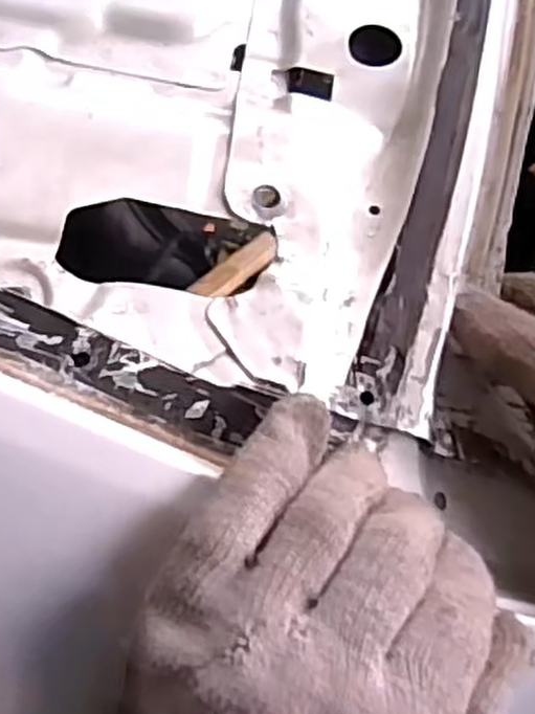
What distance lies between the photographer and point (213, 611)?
249 millimetres

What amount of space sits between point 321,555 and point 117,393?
0.078 metres

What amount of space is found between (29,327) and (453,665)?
6.03 inches

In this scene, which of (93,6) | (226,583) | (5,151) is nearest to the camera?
(226,583)

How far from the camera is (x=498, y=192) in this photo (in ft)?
1.295

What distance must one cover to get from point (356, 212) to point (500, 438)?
108 millimetres

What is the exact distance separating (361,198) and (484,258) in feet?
0.221

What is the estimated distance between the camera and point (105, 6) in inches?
14.01

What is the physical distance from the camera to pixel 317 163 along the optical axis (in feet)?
1.137

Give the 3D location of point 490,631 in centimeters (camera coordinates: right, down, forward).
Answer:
(6.4, 7.9, 27.8)

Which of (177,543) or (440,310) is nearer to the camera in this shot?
(177,543)

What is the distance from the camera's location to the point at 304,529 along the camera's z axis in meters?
0.257

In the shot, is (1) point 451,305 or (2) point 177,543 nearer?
(2) point 177,543

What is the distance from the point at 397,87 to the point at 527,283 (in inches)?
4.02

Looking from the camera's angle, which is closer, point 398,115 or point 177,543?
point 177,543

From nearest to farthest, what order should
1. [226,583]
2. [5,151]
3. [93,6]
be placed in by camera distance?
1. [226,583]
2. [5,151]
3. [93,6]

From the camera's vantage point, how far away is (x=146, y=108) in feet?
1.113

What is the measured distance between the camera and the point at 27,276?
0.303 m

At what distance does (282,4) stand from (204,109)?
0.260 feet

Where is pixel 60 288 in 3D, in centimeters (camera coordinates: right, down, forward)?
(-7.9, -2.6, 30.3)

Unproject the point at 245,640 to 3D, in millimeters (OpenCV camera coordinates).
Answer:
(-8, 75, 242)

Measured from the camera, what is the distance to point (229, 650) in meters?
0.243

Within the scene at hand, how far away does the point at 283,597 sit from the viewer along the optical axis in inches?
9.80
